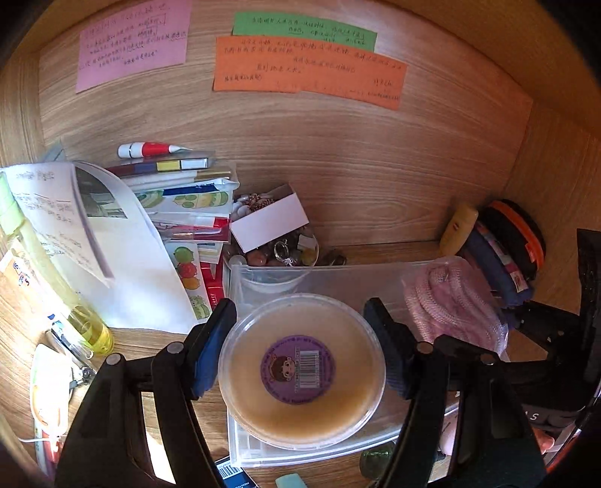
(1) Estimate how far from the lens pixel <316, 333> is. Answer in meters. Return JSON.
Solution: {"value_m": 0.089}
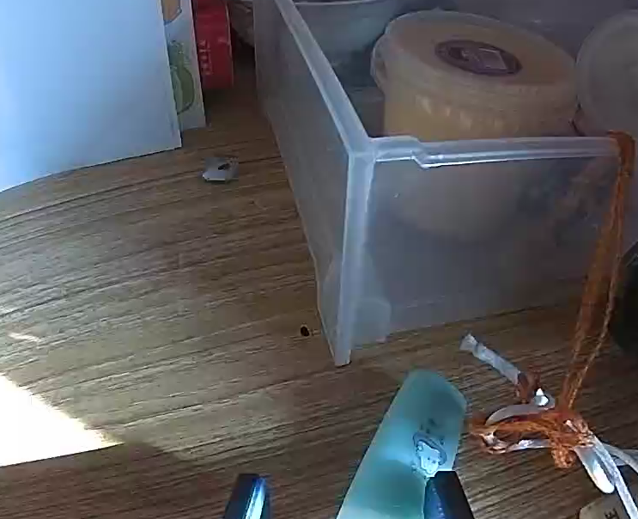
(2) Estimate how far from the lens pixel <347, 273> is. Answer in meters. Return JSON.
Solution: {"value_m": 0.130}
